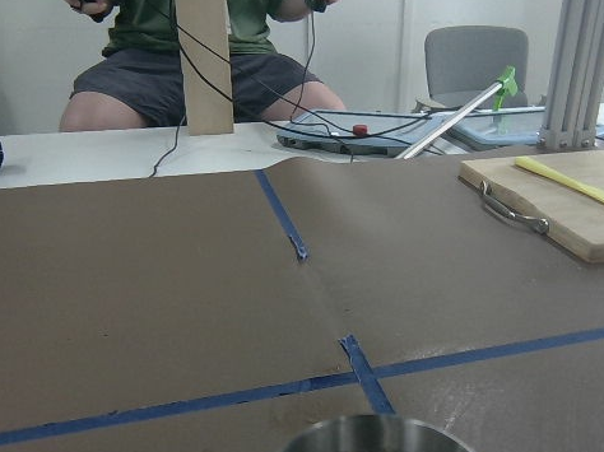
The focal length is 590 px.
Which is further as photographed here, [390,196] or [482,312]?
[390,196]

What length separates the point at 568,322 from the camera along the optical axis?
37.4 centimetres

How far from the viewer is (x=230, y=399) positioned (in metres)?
0.316

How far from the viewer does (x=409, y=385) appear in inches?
12.61

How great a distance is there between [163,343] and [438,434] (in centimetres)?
25.0

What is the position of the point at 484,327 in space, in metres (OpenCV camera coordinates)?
(0.117, 0.065, 0.371)

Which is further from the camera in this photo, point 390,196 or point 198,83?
point 198,83

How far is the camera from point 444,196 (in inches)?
23.46

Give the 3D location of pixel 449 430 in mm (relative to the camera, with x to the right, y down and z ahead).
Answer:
(73, 102, 285)

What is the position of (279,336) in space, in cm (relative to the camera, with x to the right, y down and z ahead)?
(-1.4, 6.9, 36.9)

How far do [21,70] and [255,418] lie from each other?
2359mm

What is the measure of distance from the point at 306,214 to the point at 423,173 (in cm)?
17.8

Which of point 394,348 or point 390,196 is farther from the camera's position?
point 390,196

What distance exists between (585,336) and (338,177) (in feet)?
1.157

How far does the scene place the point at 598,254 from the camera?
0.448 meters

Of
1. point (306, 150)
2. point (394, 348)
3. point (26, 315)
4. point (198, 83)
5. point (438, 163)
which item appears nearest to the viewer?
point (394, 348)

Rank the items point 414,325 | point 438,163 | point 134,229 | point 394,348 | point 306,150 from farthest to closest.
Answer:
point 306,150, point 438,163, point 134,229, point 414,325, point 394,348

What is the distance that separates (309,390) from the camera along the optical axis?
0.320m

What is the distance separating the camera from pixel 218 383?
32.8cm

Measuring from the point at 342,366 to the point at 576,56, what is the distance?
1.733 ft

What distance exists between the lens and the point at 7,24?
2.254 metres

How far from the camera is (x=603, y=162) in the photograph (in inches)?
25.15

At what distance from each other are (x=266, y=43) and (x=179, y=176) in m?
1.094
